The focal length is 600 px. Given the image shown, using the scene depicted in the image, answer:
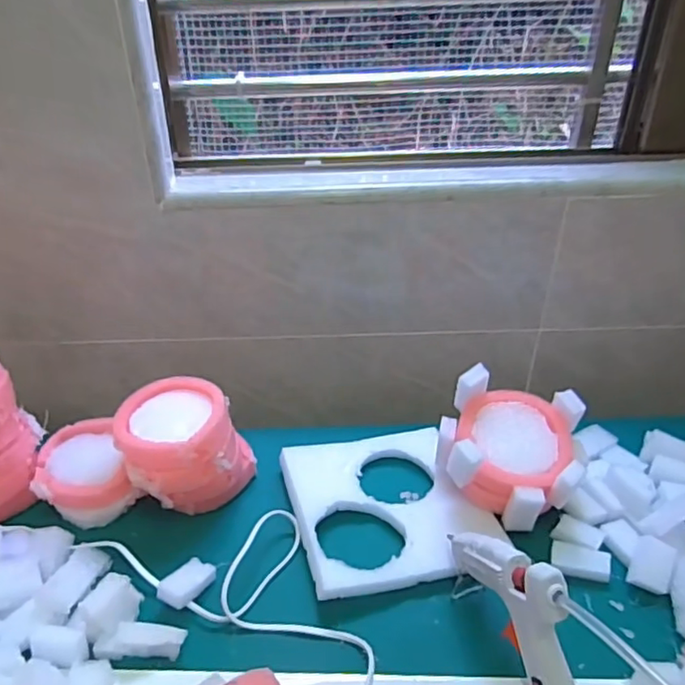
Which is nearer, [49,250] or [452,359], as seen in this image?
[49,250]

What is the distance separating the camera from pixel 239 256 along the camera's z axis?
0.72m

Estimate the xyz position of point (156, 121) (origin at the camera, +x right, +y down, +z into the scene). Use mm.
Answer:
(-200, -235, 653)

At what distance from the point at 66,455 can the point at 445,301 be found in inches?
18.48

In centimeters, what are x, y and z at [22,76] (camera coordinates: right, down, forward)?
(-31.9, -26.3, 60.5)

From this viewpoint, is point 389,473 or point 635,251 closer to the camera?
point 389,473

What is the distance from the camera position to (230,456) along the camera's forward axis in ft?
1.84

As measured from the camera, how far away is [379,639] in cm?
46.5

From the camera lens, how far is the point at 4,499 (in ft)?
1.81

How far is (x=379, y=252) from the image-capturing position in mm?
724

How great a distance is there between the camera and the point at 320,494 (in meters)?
0.57

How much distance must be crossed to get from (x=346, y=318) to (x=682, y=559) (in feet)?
1.45

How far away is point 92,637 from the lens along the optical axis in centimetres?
44.7

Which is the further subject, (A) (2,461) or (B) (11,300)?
(B) (11,300)

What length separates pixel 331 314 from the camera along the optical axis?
773 mm

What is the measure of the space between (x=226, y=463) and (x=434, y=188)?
0.38 m

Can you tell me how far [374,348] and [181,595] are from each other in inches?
16.07

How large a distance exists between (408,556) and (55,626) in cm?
29.2

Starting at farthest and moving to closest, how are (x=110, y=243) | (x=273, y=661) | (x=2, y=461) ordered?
(x=110, y=243), (x=2, y=461), (x=273, y=661)

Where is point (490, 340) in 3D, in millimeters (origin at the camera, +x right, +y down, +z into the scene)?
(191, -1, 788)

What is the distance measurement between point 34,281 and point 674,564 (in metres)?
0.73

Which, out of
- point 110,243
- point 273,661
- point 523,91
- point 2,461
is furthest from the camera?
point 523,91

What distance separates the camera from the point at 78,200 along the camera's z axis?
67.2 cm
